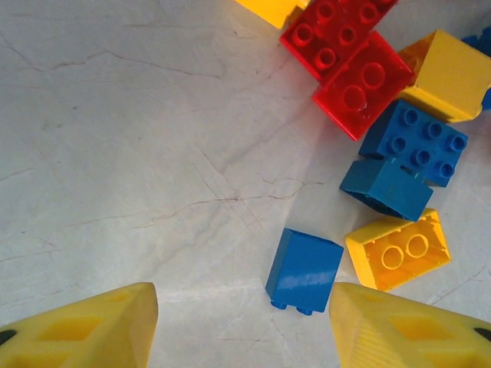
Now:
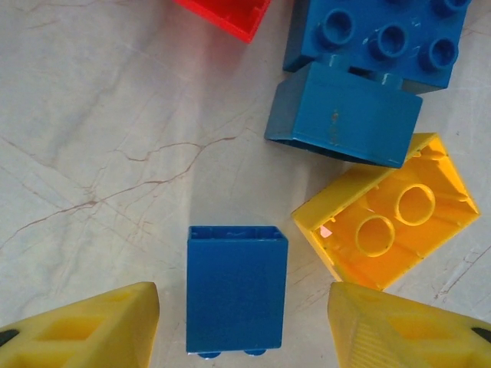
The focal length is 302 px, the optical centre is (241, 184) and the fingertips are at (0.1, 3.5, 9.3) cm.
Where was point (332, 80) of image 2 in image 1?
[393, 171]
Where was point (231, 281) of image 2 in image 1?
[307, 264]
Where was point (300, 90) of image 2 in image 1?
[376, 171]
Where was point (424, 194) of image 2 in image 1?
[423, 241]
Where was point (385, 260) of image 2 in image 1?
[395, 272]
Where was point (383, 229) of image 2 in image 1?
[397, 255]
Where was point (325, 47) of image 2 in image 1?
[390, 152]
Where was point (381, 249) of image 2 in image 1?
[394, 266]
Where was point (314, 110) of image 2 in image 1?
[381, 183]
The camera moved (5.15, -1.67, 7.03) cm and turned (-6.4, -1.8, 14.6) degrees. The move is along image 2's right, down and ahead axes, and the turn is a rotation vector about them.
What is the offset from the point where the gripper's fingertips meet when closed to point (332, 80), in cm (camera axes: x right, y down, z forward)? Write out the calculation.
Same point in image 1: (393, 171)
Lens distortion: small
With the camera's turn undone = (393, 171) rotated by (6.4, 1.8, -14.6) degrees = (395, 96)
Disparity in x = 395 - 332 = 63 px
Pixels from centre = 395 - 241 = 154 px
Depth = (focal length · move right - pixels from centre · move ahead) / disparity = (302 · 5.15 - 154 · 7.03) / 63 = (1555.3 - 1082.62) / 63 = 472.68 / 63 = 7.5 cm
Right of the camera = (x - centre x) · depth / focal length = (332 - 241) · 7.5 / 302 = 2.3 cm
Down from the camera = (y - centre y) · depth / focal length = (80 - 184) · 7.5 / 302 = -2.6 cm
From the fingertips = (right, down, depth) - fingertips = (2.3, -2.6, 7.5) - (0.1, 3.5, 9.3) = (2.2, -6.1, -1.8) cm
Is that point where the fingertips would close? no
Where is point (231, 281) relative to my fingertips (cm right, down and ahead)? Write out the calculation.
Same point in image 1: (307, 264)
Lens distortion: small
With the camera's turn undone = (307, 264) rotated by (6.4, 1.8, -14.6) degrees = (329, 210)
Disparity in x = 329 - 231 = 98 px
Pixels from centre = 329 - 241 = 88 px
Depth = (focal length · move right - pixels from centre · move ahead) / disparity = (302 · 5.15 - 88 · 7.03) / 98 = (1555.3 - 618.64) / 98 = 936.66 / 98 = 9.6 cm
Right of the camera = (x - centre x) · depth / focal length = (231 - 241) · 9.6 / 302 = -0.3 cm
Down from the camera = (y - centre y) · depth / focal length = (281 - 184) · 9.6 / 302 = 3.1 cm
From the fingertips = (right, down, depth) - fingertips = (-0.3, 3.1, 9.6) - (0.1, 3.5, 9.3) = (-0.4, -0.4, 0.3) cm
Is that point where the fingertips would close? yes
